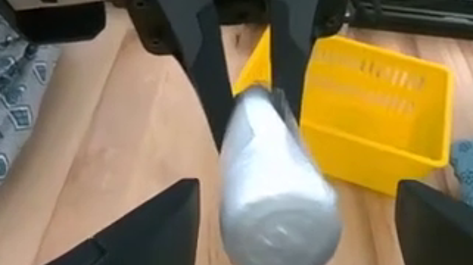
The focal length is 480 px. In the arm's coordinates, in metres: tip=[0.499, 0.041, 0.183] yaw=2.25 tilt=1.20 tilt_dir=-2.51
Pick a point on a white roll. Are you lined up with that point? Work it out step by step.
White roll: pixel (280, 217)
Spot straight below the gripper: (307, 197)
Gap right in the picture: about -0.008 m
Gap up in the picture: about -0.013 m
Picture right, in the arm's axes = (cos(yaw), sin(yaw)) = (cos(2.25), sin(2.25)) = (-0.628, 0.778)
Picture up, in the arm's axes = (-sin(yaw), cos(yaw)) = (-0.778, -0.628)
Move = gap right * picture right + gap up * picture up = -0.008 * (-0.628, 0.778) + (-0.013) * (-0.778, -0.628) = (0.015, 0.002) m
New position = tip + move = (0.499, 0.041) + (0.015, 0.002) = (0.514, 0.043) m
Length of the move = sqrt(0.015^2 + 0.002^2) = 0.015 m
Lined up (within 0.02 m)? 0.015 < 0.02, so yes
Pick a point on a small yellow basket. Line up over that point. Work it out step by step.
Small yellow basket: pixel (377, 92)
Spot straight below the gripper: (307, 197)
Gap right in the picture: about 0.107 m
Gap up in the picture: about 0.252 m
Picture right, in the arm's axes = (cos(yaw), sin(yaw)) = (cos(2.25), sin(2.25)) = (-0.628, 0.778)
Picture up, in the arm's axes = (-sin(yaw), cos(yaw)) = (-0.778, -0.628)
Move = gap right * picture right + gap up * picture up = 0.107 * (-0.628, 0.778) + 0.252 * (-0.778, -0.628) = (-0.263, -0.075) m
New position = tip + move = (0.499, 0.041) + (-0.263, -0.075) = (0.236, -0.034) m
Length of the move = sqrt((-0.263)^2 + (-0.075)^2) = 0.273 m
Lined up before moving (within 0.02 m)? 0.273 >= 0.02, so no
